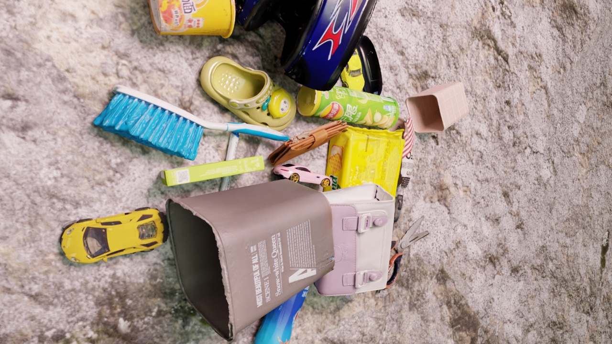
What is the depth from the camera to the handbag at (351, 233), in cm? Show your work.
Opposite edges: (361, 184), (351, 294)
Physical size parallel to the image plane ≈ 21.0 cm
Size in the image = √((361 - 351)² + (294 - 184)²) = 110 px
Focal length ≈ 440 px
Depth = focal length · physical size / size in the image = 440 · 21.0 / 110 = 84.0 cm
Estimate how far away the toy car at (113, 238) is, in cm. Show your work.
Opposite edges: (60, 246), (167, 226)
Physical size parallel to the image plane ≈ 17.0 cm
Size in the image = √((167 - 60)² + (246 - 226)²) = 109 px
Depth = focal length · physical size / size in the image = 440 · 17.0 / 109 = 68.6 cm
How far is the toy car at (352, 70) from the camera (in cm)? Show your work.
Opposite edges: (354, 50), (362, 90)
Physical size parallel to the image plane ≈ 8.5 cm
Size in the image = √((362 - 354)² + (90 - 50)²) = 41 px
Depth = focal length · physical size / size in the image = 440 · 8.5 / 41 = 91.2 cm
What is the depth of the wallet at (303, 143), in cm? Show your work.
Opposite edges: (268, 159), (346, 123)
Physical size parallel to the image plane ≈ 16.2 cm
Size in the image = √((346 - 268)² + (159 - 123)²) = 86 px
Depth = focal length · physical size / size in the image = 440 · 16.2 / 86 = 82.9 cm
